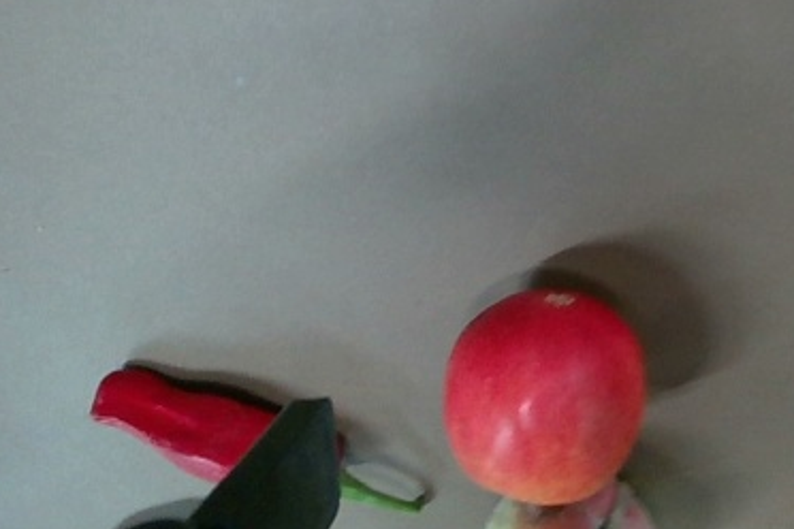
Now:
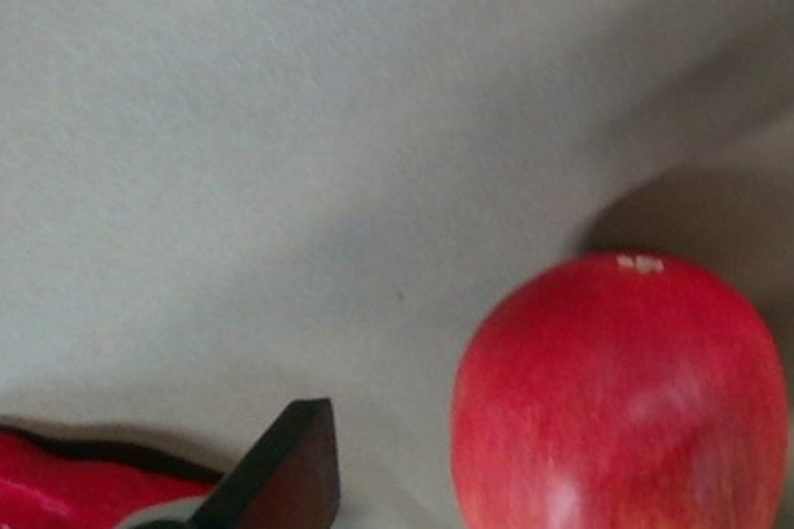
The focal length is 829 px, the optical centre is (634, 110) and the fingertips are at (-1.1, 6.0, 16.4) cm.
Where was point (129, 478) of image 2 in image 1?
[231, 407]
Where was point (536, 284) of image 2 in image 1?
[496, 308]
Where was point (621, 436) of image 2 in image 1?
[536, 397]
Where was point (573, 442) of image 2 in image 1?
[510, 399]
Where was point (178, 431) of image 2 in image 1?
[262, 379]
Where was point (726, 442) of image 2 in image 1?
[595, 403]
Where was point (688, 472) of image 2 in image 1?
[571, 418]
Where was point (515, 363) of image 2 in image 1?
[481, 354]
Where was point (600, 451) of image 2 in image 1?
[524, 404]
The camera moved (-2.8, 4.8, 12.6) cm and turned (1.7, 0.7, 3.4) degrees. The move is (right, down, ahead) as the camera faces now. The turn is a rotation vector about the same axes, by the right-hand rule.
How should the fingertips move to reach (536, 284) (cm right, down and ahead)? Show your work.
In image 1: (496, 308)
Lens distortion: small
With the camera's turn undone = (496, 308) rotated by (-1.7, -0.7, -3.4) degrees = (497, 343)
Disparity in y = 343 - 284 = 59 px
Pixels from centre = 343 - 110 = 233 px
Depth = (focal length * move down - pixels from centre * move ahead) / disparity = (829 * 4.8 - 233 * 12.6) / 59 = (3979.2 - 2935.8) / 59 = 1043.4 / 59 = 17.7 cm
Right of the camera = (x - centre x) * depth / focal length = (536 - 634) * 17.7 / 829 = -2.1 cm
Down from the camera = (y - centre y) * depth / focal length = (284 - 110) * 17.7 / 829 = 3.7 cm
Offset = (right, down, depth) - fingertips = (-2.1, 3.7, 17.7) - (-1.1, 6.0, 16.4) = (-1.0, -2.3, 1.3) cm
If I closed now, would that point be between the fingertips? no
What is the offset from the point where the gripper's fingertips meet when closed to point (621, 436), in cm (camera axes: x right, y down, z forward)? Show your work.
In image 1: (536, 397)
Lens distortion: small
With the camera's turn undone = (536, 397) rotated by (-1.7, -0.7, -3.4) degrees = (543, 431)
Disparity in x = 543 - 621 = -78 px
Pixels from centre = 543 - 634 = -91 px
Depth = (focal length * move right - pixels from centre * move ahead) / disparity = (829 * (-2.8) - (-91) * 12.6) / (-78) = (-2321.2 - (-1146.6)) / (-78) = -1174.6 / (-78) = 15.1 cm
Right of the camera = (x - centre x) * depth / focal length = (621 - 634) * 15.1 / 829 = -0.2 cm
Down from the camera = (y - centre y) * depth / focal length = (436 - 110) * 15.1 / 829 = 5.9 cm
Offset = (right, down, depth) - fingertips = (-0.2, 5.9, 15.1) - (-1.1, 6.0, 16.4) = (0.9, -0.1, -1.3) cm
If I closed now, would that point be between the fingertips? yes
